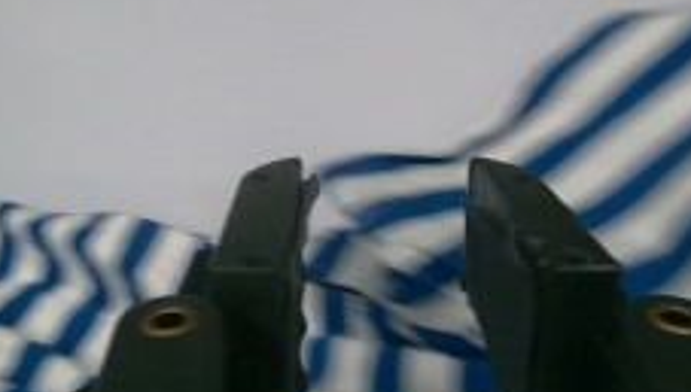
What is the true 3D distance from pixel (686, 378) to pixel (643, 259) (cm)? Answer: 12.8 cm
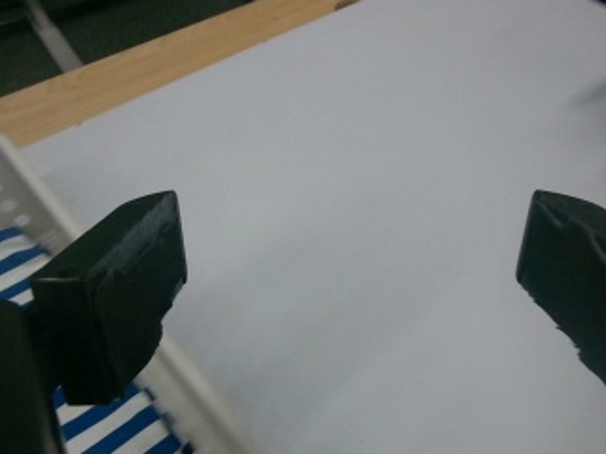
What is the true 3D distance from pixel (67, 188) to pixel (233, 246) (cm)? Answer: 13.9 cm
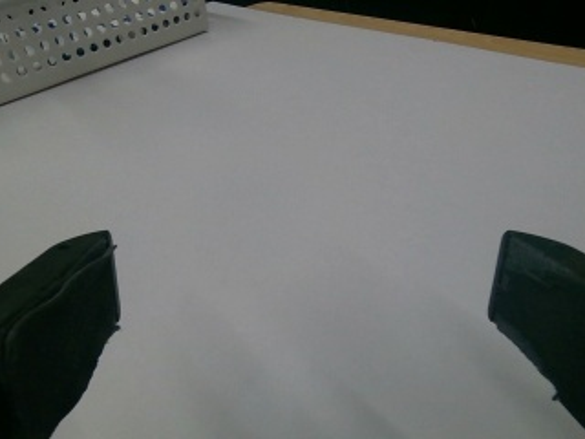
What is the true 3D distance from the basket seen at (68, 37) to pixel (74, 154) (cm)? Answer: 19.0 cm
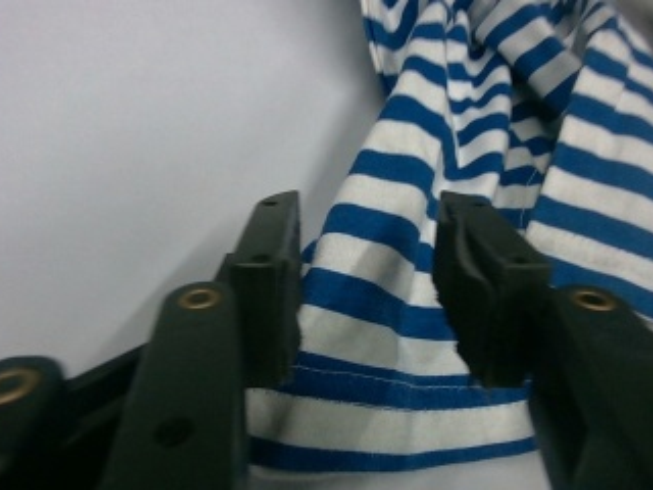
What is the true 3D distance from pixel (25, 143) to the striped cloth seen at (384, 307) (cm)? Answer: 10.1 cm
